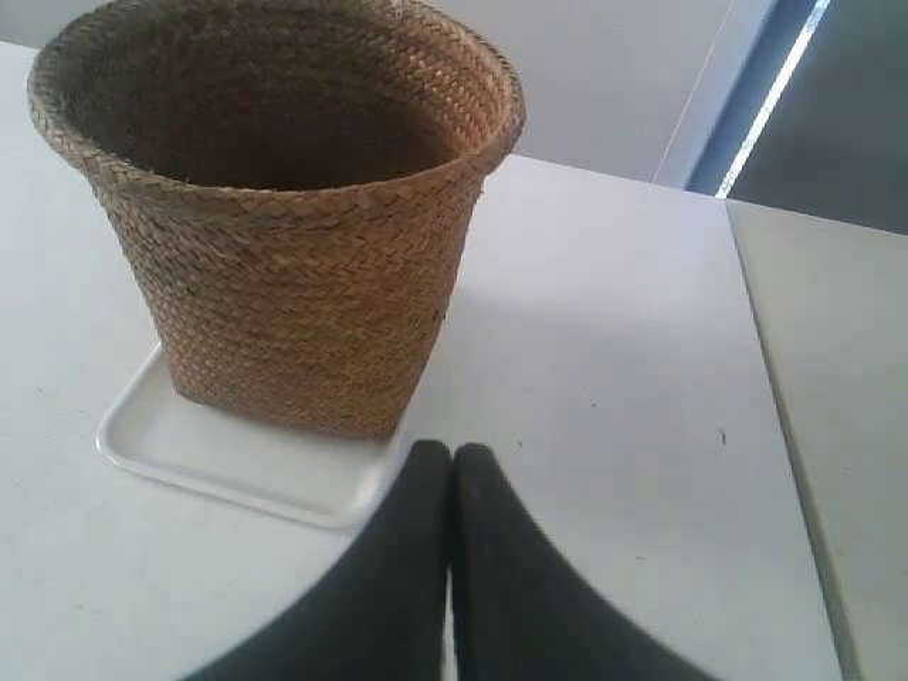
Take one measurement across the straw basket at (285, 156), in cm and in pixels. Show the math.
Real span ≈ 21.9 cm
Edges: (38, 129), (462, 244)
Span in pixels = sqrt((462 - 38)^2 + (244 - 129)^2) = 439 px
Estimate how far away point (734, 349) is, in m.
0.629
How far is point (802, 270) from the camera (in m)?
0.729
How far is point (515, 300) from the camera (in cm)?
64.3
